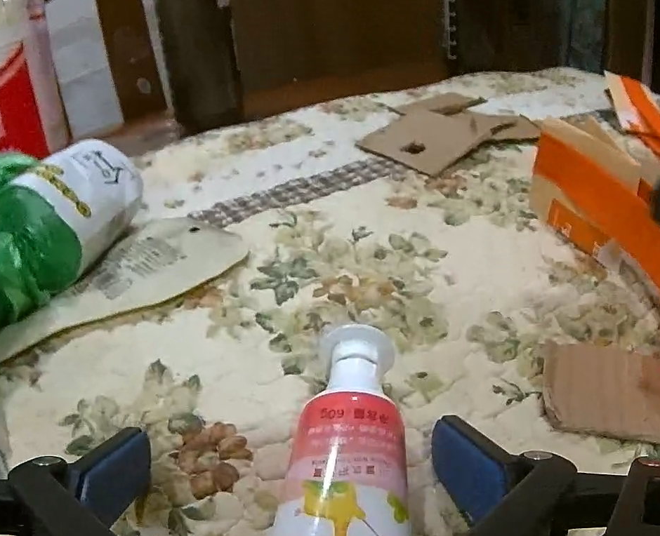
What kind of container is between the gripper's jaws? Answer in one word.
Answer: Tube
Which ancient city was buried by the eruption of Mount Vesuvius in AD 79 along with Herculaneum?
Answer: Pompeii was buried by that eruption.
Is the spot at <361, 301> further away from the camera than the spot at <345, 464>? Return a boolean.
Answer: True
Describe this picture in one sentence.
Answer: A pink and white tube with a white cap sits between two gripper jaws above a floral quilted cloth, with cardboard pieces, an orange and brown box, and a green and white item around it.
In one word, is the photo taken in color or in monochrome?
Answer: Color
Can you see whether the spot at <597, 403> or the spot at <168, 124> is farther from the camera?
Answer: spot at <168, 124>
